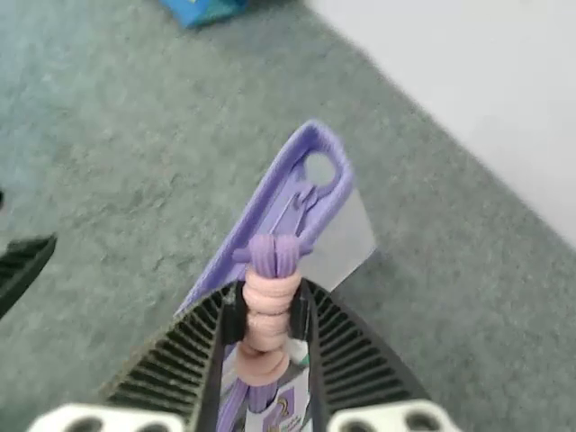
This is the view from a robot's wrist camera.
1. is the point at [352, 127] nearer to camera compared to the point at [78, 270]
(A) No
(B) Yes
A
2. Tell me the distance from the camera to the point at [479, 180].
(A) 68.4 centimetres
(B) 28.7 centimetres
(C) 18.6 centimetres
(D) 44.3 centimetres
D
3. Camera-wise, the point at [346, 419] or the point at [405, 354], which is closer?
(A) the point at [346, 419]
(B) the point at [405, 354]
A
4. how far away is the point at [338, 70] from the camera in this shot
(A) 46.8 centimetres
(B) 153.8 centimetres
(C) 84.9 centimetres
A
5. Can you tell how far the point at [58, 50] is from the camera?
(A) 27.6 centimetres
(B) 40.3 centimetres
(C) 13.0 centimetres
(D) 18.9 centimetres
B
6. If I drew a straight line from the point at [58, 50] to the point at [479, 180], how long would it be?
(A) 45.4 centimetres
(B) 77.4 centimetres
A
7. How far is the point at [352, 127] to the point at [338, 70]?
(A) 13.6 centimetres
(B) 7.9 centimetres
B
